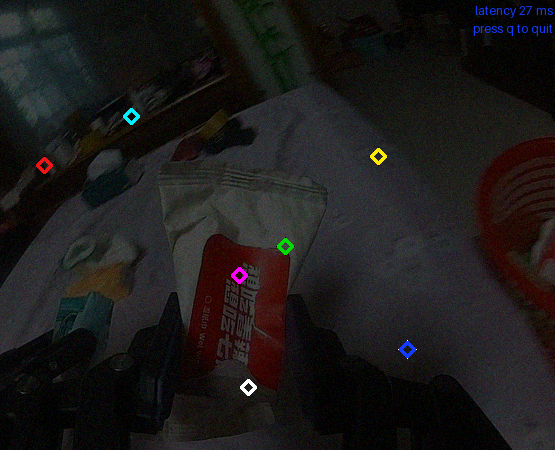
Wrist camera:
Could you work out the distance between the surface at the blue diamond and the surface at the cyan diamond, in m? 1.105
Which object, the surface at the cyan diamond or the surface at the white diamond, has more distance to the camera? surface at the cyan diamond
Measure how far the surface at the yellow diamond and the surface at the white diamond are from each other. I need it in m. 0.332
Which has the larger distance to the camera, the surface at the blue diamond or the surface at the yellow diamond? surface at the yellow diamond
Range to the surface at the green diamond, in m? 0.116
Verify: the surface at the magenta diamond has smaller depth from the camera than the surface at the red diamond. Yes
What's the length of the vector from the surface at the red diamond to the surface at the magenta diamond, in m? 1.338
